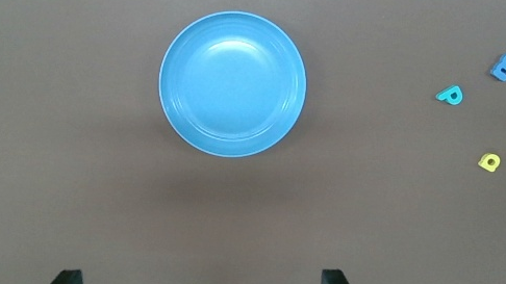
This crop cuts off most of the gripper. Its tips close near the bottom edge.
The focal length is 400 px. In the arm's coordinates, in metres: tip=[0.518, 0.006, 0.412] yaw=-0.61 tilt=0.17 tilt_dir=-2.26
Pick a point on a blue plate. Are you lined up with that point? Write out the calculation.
Blue plate: at (232, 84)
Spot straight below the gripper: (225, 94)
Gap right in the image ≈ 0.011 m
Gap up in the image ≈ 0.014 m
Image right, in the arm's axes = (cos(yaw), sin(yaw)) = (cos(-0.61), sin(-0.61)) = (0.820, -0.573)
Image up, in the arm's axes = (-sin(yaw), cos(yaw)) = (0.573, 0.820)
Move = gap right × image right + gap up × image up = 0.011 × (0.820, -0.573) + 0.014 × (0.573, 0.820) = (0.017, 0.005) m
Goal = tip + move = (0.518, 0.006) + (0.017, 0.005) = (0.535, 0.011) m
Length of the move = √(0.017² + 0.005²) = 0.018 m
Lined up (within 0.02 m)? 0.018 < 0.02, so yes
